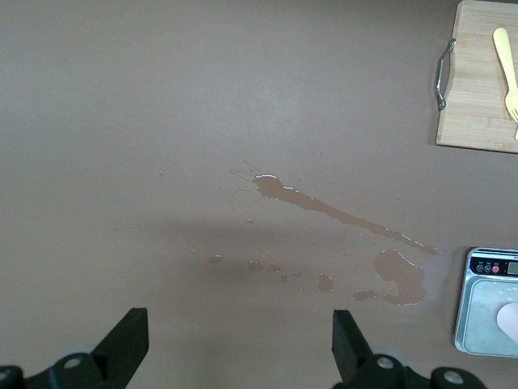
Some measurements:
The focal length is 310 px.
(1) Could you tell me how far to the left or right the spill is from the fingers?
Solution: To line the gripper up with the spill, it needs to move 15 cm right.
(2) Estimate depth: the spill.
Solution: In this image, the depth of the spill is roughly 57 cm.
